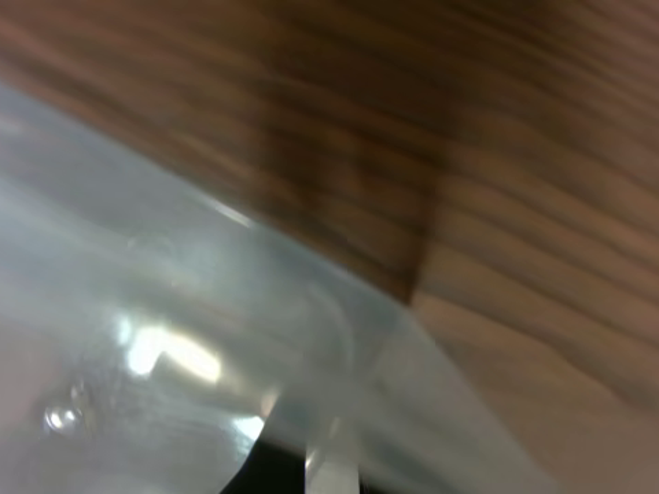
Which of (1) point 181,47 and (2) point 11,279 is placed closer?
(1) point 181,47

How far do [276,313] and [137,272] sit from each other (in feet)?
0.15

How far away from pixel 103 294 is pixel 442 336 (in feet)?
0.38

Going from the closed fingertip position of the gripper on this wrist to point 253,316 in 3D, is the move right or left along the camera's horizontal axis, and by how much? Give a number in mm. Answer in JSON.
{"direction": "left", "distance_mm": 29}

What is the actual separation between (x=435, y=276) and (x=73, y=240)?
118 mm

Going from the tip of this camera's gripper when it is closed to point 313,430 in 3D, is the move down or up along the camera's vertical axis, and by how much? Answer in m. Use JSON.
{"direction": "down", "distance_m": 0.032}

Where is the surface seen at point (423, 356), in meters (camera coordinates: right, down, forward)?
(0.033, 0.038, 0.153)

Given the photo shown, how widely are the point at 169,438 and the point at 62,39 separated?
0.427 ft

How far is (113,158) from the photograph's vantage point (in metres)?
0.13

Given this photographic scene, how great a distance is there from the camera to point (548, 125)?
5.29 inches

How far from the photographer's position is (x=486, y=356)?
0.506 feet

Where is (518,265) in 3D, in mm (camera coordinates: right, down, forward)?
(63, 6, 147)

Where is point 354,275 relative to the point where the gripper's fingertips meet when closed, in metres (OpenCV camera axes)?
(0.005, -0.025, 0.049)

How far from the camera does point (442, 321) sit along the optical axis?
15.0cm

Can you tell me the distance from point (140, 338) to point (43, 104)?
7.7 cm

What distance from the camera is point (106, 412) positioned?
155 mm

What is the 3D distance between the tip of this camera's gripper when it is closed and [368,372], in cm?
6.2

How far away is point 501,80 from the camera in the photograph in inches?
5.09

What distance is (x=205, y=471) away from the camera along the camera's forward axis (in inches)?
6.35

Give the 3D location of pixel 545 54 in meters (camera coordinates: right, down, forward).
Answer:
(0.064, -0.057, 0.128)

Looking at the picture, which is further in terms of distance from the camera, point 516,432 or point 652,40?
point 516,432

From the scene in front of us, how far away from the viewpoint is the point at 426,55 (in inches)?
4.98

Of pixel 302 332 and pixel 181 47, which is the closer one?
pixel 181 47

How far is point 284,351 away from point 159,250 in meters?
0.05

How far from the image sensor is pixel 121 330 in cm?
15.2
